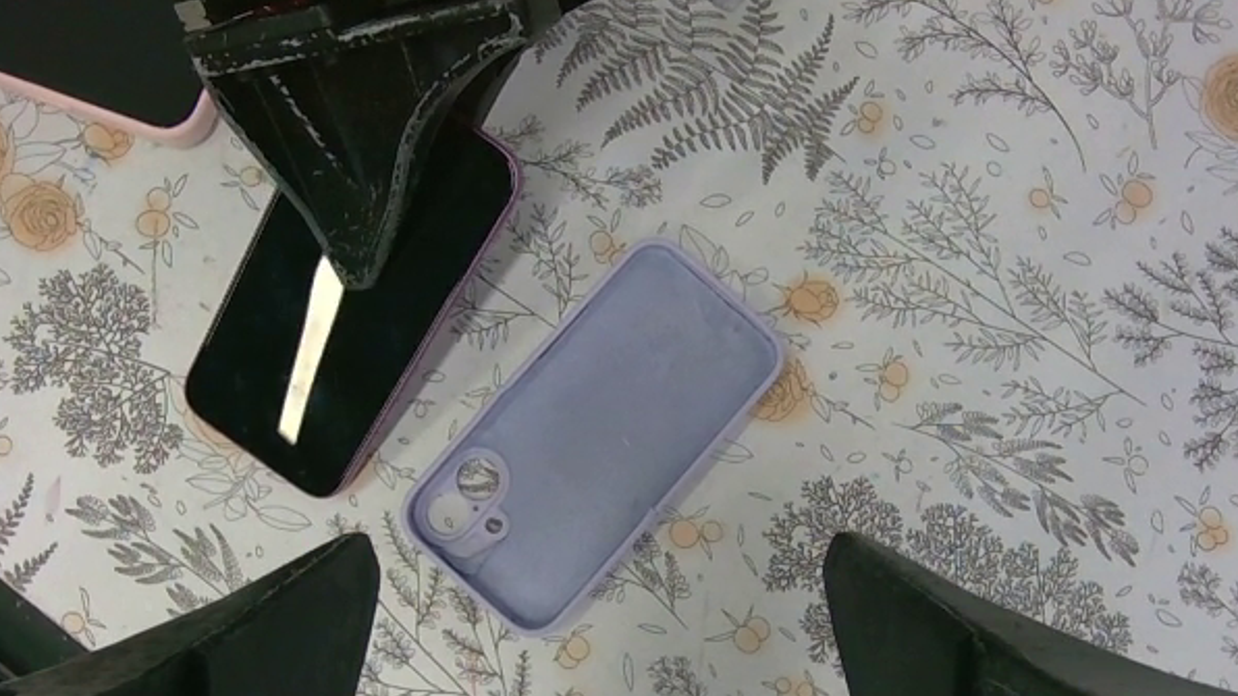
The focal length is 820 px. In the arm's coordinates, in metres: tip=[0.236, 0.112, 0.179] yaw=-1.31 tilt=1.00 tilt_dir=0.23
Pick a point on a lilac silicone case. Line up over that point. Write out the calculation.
Lilac silicone case: pixel (622, 406)
Where the gripper would land: (579, 556)
Error right in the image ≈ 0.016 m
Error up in the image ≈ 0.058 m
Image right, in the arm's axes = (cos(yaw), sin(yaw)) = (cos(-1.31), sin(-1.31)) = (0.258, -0.966)
Image up, in the arm's axes = (-sin(yaw), cos(yaw)) = (0.966, 0.258)
Move = error right · image right + error up · image up = 0.016 · (0.258, -0.966) + 0.058 · (0.966, 0.258) = (0.060, 0.000) m
Goal = tip + move = (0.236, 0.112) + (0.060, 0.000) = (0.296, 0.112) m
Distance to move = √(0.060² + 0.000²) = 0.060 m
Lined up to begin with (within 0.02 m)? 0.060 ≥ 0.02, so no
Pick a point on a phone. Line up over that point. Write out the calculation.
Phone: pixel (237, 381)
Where the gripper would land: (579, 556)
Error right in the image ≈ -0.127 m
Error up in the image ≈ 0.065 m
Image right, in the arm's axes = (cos(yaw), sin(yaw)) = (cos(-1.31), sin(-1.31)) = (0.258, -0.966)
Image up, in the arm's axes = (-sin(yaw), cos(yaw)) = (0.966, 0.258)
Move = error right · image right + error up · image up = -0.127 · (0.258, -0.966) + 0.065 · (0.966, 0.258) = (0.030, 0.139) m
Goal = tip + move = (0.236, 0.112) + (0.030, 0.139) = (0.266, 0.251) m
Distance to move = √(0.030² + 0.139²) = 0.142 m
Lined up to begin with (within 0.02 m)? 0.142 ≥ 0.02, so no
